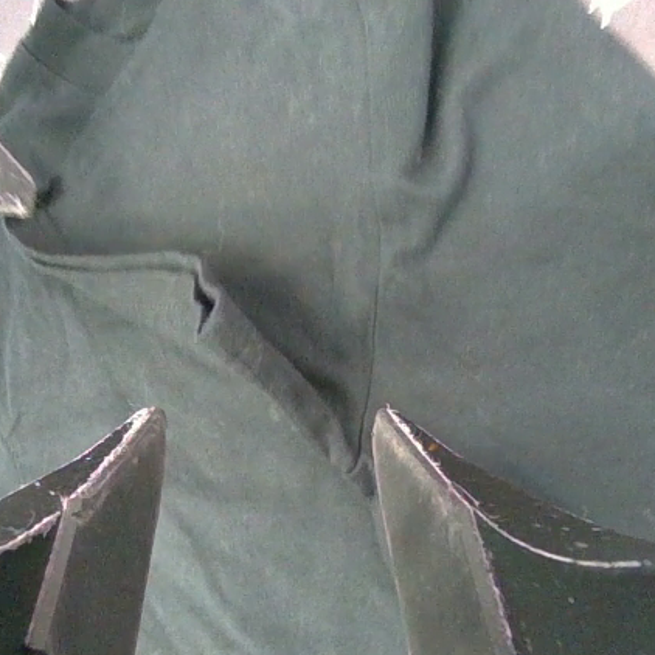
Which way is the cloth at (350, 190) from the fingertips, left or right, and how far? right by 3 cm
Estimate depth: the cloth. 22 cm
